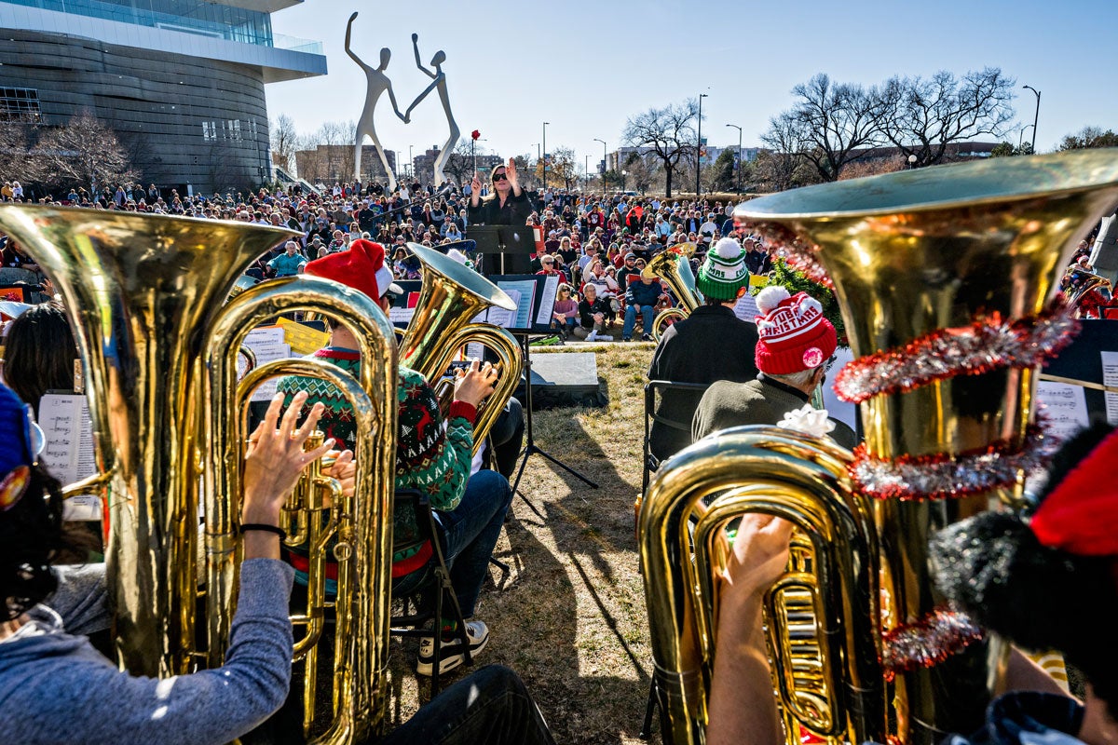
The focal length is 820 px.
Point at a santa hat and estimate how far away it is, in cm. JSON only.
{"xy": [358, 269], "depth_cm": 217.5}
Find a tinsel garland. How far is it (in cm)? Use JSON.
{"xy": [960, 354], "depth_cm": 99.7}
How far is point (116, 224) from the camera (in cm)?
124.2
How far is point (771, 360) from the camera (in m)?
2.10
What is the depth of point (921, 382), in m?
1.01
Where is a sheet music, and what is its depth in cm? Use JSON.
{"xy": [69, 449], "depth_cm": 196.3}
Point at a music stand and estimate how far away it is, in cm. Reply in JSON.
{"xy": [527, 377], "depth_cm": 356.0}
